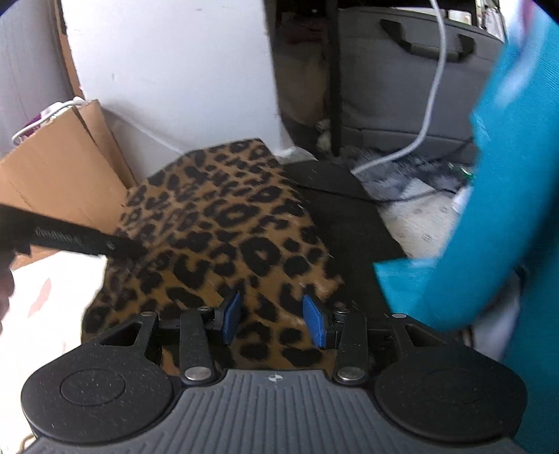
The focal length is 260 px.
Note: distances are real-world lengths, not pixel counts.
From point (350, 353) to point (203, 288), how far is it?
0.381 ft

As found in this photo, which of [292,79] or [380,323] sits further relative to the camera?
[292,79]

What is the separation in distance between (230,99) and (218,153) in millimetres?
67

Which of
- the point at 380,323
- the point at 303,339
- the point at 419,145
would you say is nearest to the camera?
the point at 380,323

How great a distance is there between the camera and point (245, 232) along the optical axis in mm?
188

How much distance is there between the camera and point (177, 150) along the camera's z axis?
29.0 centimetres

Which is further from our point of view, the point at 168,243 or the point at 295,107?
the point at 295,107

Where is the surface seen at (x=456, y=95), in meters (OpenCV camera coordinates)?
(0.330, -0.260, 0.338)

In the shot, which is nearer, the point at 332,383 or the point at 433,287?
the point at 332,383

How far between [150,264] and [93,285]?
6.39 inches

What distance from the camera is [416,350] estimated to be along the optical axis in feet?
0.200

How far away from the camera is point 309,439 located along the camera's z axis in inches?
1.45

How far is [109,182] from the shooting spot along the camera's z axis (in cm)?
28.3

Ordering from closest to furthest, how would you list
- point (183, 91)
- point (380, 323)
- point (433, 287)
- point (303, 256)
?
point (380, 323), point (433, 287), point (303, 256), point (183, 91)

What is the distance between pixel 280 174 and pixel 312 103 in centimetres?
31.8

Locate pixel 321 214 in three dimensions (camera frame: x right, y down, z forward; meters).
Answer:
(0.040, -0.019, 0.233)

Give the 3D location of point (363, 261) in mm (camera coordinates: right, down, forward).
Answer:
(68, 20, 198)

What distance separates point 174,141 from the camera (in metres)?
0.283

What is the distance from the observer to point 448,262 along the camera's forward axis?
94mm

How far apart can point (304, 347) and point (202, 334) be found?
0.261ft

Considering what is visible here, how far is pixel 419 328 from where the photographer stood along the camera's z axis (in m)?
0.076

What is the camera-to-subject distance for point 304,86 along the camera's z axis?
45.6cm

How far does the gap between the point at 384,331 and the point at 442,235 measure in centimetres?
23.2
